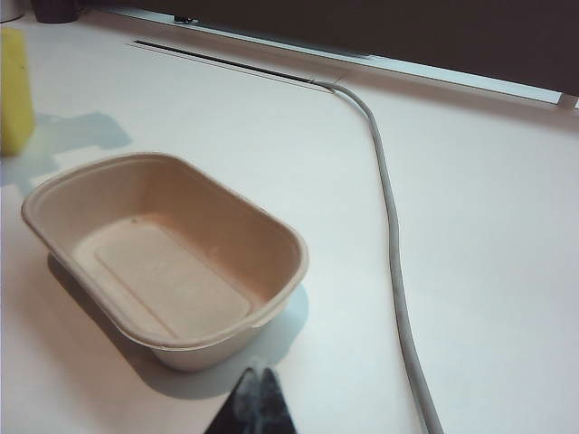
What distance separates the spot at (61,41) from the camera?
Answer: approx. 70.4 cm
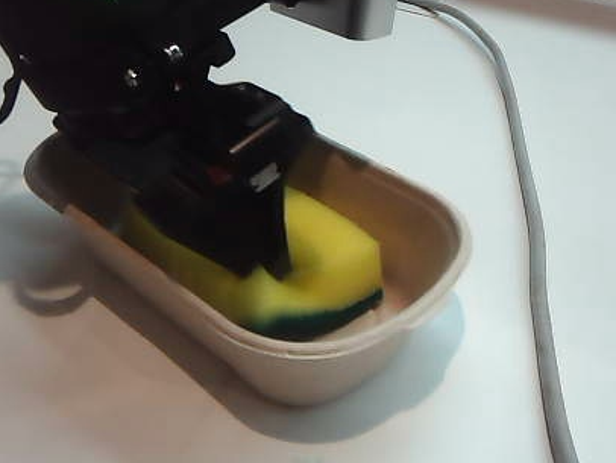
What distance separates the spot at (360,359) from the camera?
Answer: approx. 23.9 cm
